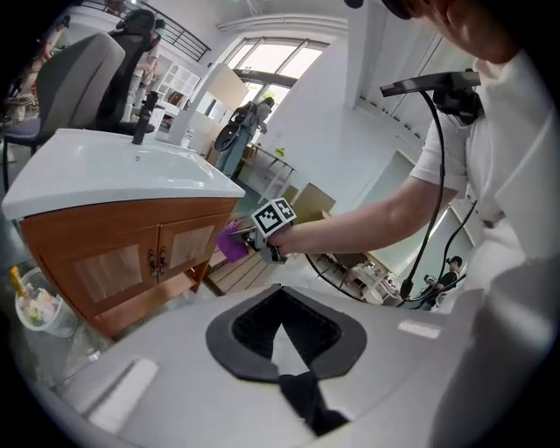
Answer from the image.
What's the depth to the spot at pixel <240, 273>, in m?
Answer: 1.066 m from the camera.
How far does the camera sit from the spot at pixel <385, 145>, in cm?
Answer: It's about 193.4 cm away.
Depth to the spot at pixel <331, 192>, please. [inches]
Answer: Close to 96.7 in.
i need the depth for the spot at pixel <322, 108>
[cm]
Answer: Roughly 213.1 cm.
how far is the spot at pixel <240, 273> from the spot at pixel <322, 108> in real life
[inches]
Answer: 126.7 in
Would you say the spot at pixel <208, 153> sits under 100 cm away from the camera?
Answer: no
